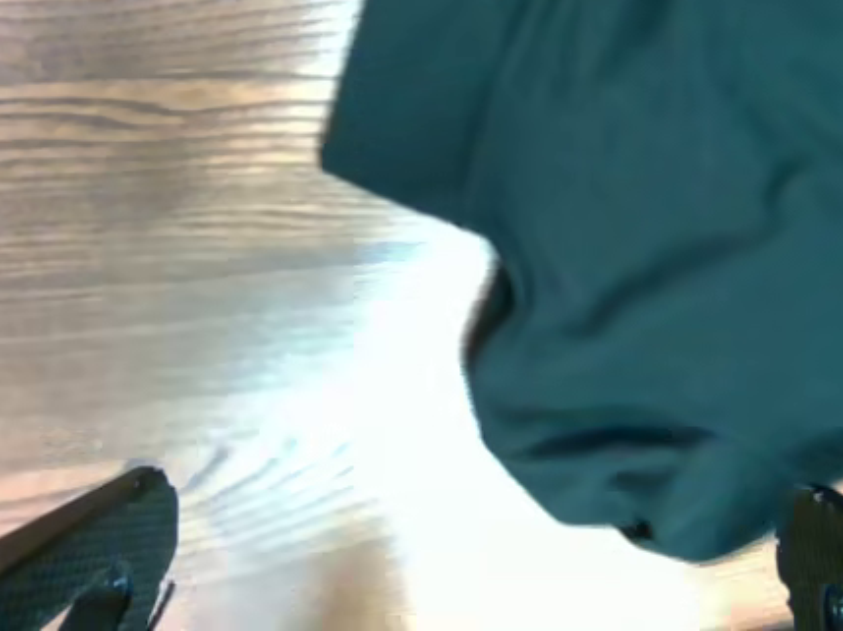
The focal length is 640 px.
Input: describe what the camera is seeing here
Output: A piece of dark teal fabric lies rumpled on a surface with wood grain, filling much of the right side. Bright glare washes out part of the surface beside it. Dark gripper fingers poke in at the lower left and lower right corners.
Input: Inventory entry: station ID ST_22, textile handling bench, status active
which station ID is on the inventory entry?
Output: ST_22
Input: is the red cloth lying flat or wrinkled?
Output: The cloth is dark teal rather than red, and it's wrinkled.
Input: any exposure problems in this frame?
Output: Yes, blown-out glare on the surface
Input: Determine whether the point @ (737, 219) is positioned to the right of the gripper in the frame. True or false?
Output: true
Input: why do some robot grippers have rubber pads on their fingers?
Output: Rubber pads add friction and a bit of give, so the gripper can hold things securely without squeezing as hard.
